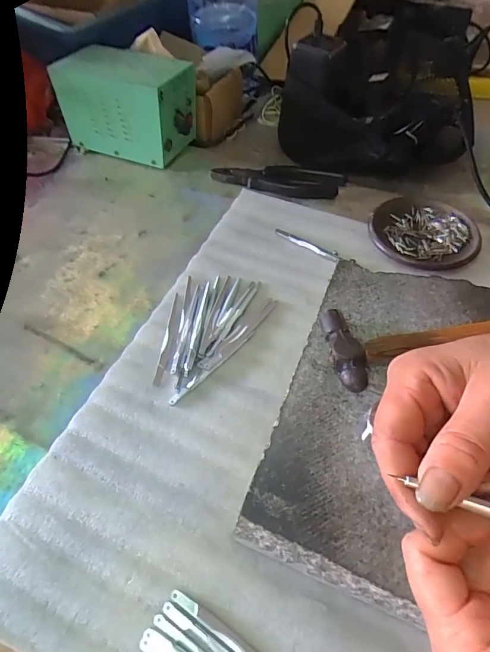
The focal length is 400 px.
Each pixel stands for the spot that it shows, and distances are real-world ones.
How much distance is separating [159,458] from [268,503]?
4.22 inches

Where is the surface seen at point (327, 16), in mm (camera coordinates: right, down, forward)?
(199, -749, 961)

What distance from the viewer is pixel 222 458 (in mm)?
307

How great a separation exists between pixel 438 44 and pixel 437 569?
76.1cm

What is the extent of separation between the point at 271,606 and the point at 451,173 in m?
0.531

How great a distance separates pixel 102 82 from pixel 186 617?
550 millimetres

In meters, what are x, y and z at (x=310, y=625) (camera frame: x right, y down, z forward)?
(0.041, 0.187, 0.248)

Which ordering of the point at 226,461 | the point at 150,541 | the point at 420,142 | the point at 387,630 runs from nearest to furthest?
the point at 387,630 < the point at 150,541 < the point at 226,461 < the point at 420,142

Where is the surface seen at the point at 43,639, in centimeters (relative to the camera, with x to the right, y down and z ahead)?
(-12.5, 19.4, 24.6)

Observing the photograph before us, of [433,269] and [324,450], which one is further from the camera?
[433,269]

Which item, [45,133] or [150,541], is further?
[45,133]

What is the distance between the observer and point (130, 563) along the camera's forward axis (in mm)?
270

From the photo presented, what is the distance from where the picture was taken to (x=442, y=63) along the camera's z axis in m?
0.644

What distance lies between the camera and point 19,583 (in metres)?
0.264

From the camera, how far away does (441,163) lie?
511 mm

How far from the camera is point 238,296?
401mm

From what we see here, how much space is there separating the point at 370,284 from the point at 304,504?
0.186 meters

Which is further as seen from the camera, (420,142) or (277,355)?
(420,142)

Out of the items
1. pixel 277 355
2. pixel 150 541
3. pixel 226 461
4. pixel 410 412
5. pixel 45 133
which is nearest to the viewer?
pixel 410 412

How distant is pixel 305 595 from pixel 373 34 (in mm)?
689

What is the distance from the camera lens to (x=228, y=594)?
0.258 m

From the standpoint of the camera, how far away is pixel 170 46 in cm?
62.9

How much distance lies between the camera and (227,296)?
0.403m
